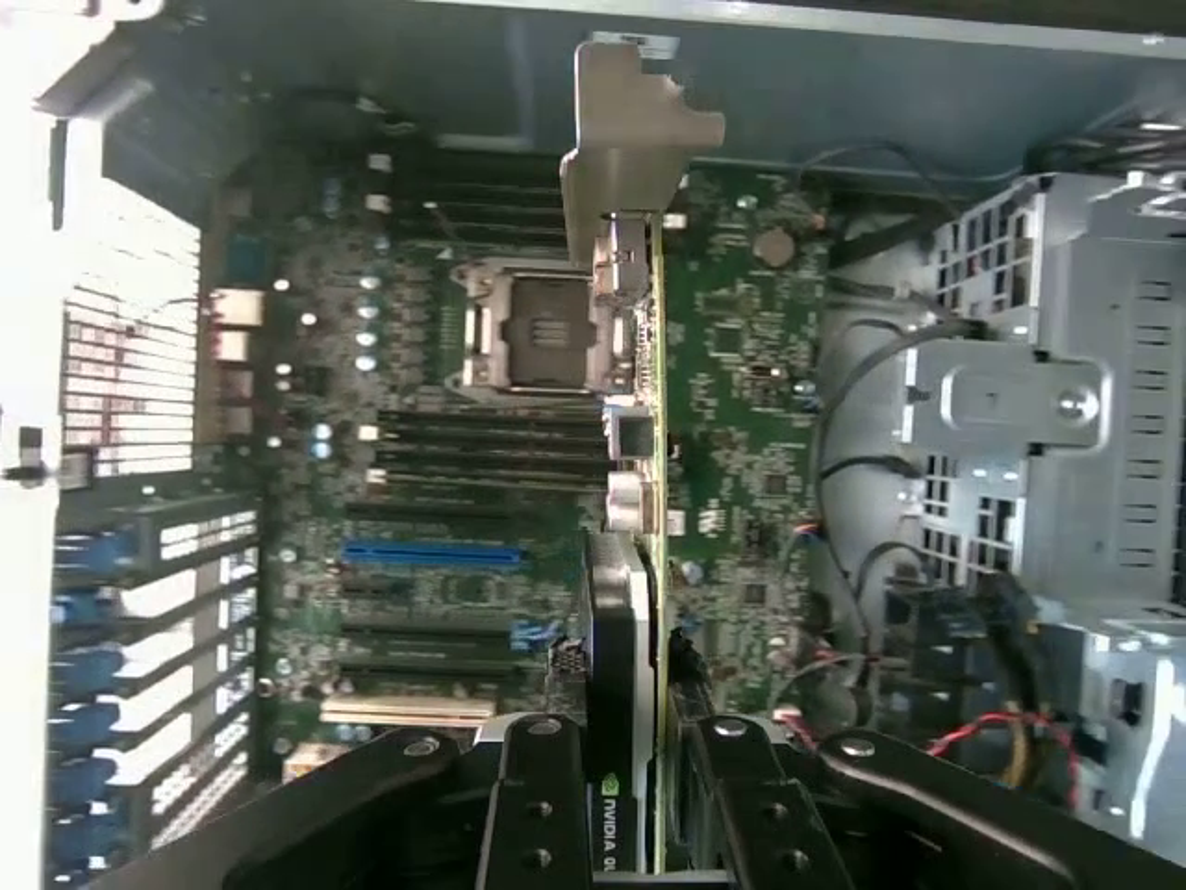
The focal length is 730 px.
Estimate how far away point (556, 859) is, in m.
0.07
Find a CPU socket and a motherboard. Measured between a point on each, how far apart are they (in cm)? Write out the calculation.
CPU socket: at (538, 334), depth ≈ 37.6 cm
Motherboard: at (427, 445), depth ≈ 37.3 cm
Difference in the image plane ≈ 8.0 cm
Depth difference = 37.6 - 37.3 = 0.3 cm
Total distance = sqrt(difference in the image plane^2 + depth difference^2) = sqrt(8.0^2 + 0.3^2) = 8.0 cm
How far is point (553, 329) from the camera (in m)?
0.38
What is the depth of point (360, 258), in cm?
37.4
